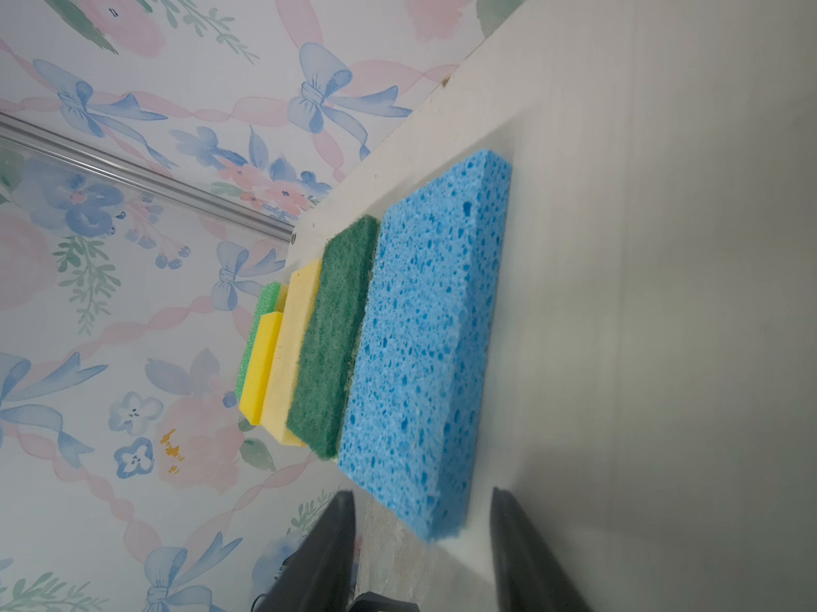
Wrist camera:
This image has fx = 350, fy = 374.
**Estimate the distance from the fingertips to the scourer @ (329, 342). Answer in a sentence.**
The gap between the jaw tips and the scourer @ (329, 342) is about 113 millimeters.

**In gripper terms, how much left/right and up/down until the tool tip points at the blue sponge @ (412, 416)? Answer in a sentence.**
You point straight at the blue sponge after moving 2 millimeters left and 2 millimeters up.

**The blue sponge: still ahead of the fingertips after they advance 72 millimeters in the direction they face?**
No.

